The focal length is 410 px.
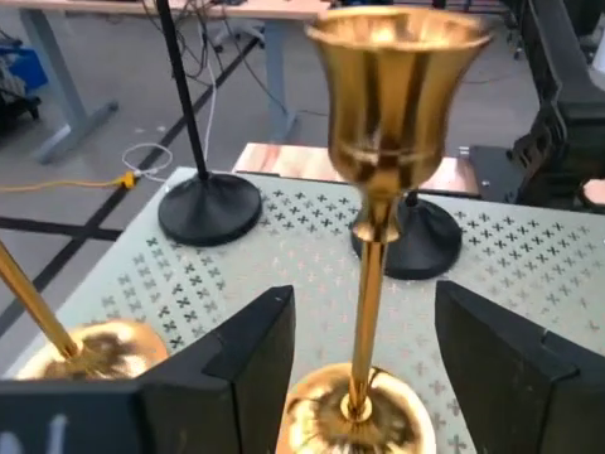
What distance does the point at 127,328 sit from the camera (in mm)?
200

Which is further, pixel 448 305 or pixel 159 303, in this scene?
pixel 159 303

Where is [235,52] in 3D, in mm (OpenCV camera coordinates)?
(-544, -1423, 3374)

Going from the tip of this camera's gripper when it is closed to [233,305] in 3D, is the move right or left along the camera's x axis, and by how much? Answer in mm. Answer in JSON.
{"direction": "left", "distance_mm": 54}

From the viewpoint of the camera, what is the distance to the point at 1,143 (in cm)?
237.5

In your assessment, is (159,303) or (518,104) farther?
(518,104)

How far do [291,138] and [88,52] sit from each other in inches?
87.20

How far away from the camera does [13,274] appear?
0.142 metres

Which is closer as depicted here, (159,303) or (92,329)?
(92,329)

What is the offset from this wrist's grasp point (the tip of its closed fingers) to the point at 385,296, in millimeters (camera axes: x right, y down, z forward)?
(28, 18, 114)

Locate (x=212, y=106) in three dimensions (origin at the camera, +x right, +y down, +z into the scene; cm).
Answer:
(-57.3, -77.2, 266.7)

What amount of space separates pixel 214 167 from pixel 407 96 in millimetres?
2137

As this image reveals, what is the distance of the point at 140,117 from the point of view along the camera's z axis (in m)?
2.578

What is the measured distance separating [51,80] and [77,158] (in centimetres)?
44.0

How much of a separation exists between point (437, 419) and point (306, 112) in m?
2.477

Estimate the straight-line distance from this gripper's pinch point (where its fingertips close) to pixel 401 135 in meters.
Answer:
0.047

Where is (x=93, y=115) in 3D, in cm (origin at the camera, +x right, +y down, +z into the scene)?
(-123.1, -66.1, 250.0)

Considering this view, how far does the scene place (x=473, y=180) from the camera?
1.751ft

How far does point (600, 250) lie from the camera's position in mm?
239

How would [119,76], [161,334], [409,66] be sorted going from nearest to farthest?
[409,66]
[161,334]
[119,76]

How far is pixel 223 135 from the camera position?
2.393 meters

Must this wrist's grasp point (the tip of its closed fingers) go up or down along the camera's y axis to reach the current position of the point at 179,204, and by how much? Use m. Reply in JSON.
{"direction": "up", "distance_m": 0.034}

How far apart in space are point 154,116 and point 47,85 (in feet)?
2.586

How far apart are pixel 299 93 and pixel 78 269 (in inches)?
67.72

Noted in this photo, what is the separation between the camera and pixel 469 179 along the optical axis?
21.37 inches

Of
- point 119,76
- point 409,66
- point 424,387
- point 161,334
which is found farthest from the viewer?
point 119,76

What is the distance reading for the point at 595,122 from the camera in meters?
0.353
